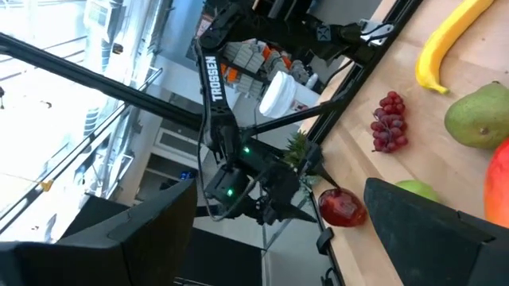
Question: If the dark red apple at (x=343, y=213) and the pear at (x=475, y=121) were both pushed rightward across the camera's view, which of the pear at (x=475, y=121) or the dark red apple at (x=343, y=213) would be in the lead?
Answer: The pear.

Question: First claim: the pear at (x=475, y=121) is nearer the camera than the dark red apple at (x=343, y=213). Second claim: the dark red apple at (x=343, y=213) is nearer the camera than the pear at (x=475, y=121). Which is false, the second claim or the first claim?
Answer: The second claim.

Question: Which way, leftward or rightward in the camera's view, must the pear at (x=475, y=121) be slid to knock into the dark red apple at (x=343, y=213)?
Answer: Leftward.

Question: If the picture loses rows of pixels from its top, does the pear at (x=475, y=121) outlast the dark red apple at (x=343, y=213)?
Answer: No.

Question: Compared with the dark red apple at (x=343, y=213), does the pear at (x=475, y=121) need the focus ring turned more toward minimum focus?
Answer: Yes.

